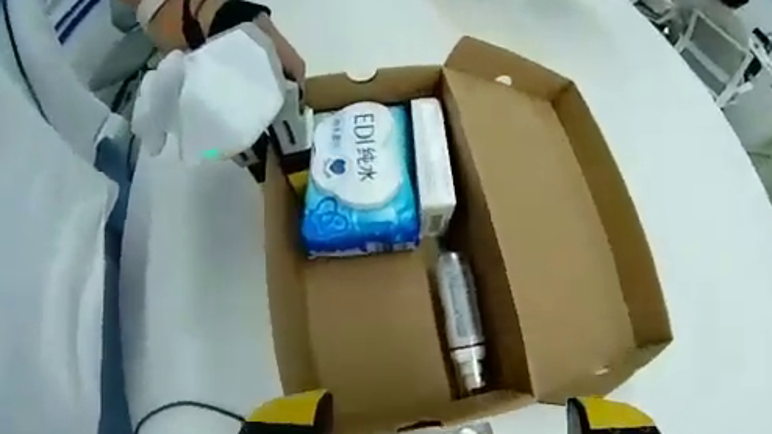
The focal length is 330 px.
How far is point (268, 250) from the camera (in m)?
0.20
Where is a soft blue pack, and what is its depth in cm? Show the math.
Pixel: (361, 206)
Endpoints: (309, 182), (412, 174)
Span in the image = √((412 − 309)² + (182 − 174)²) = 103 px
Actual span ≈ 8.6 cm
Depth = focal length × actual span ÷ span in the image = 330 × 8.6 ÷ 103 = 27.6 cm
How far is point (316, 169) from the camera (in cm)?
25.4
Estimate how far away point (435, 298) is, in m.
0.29
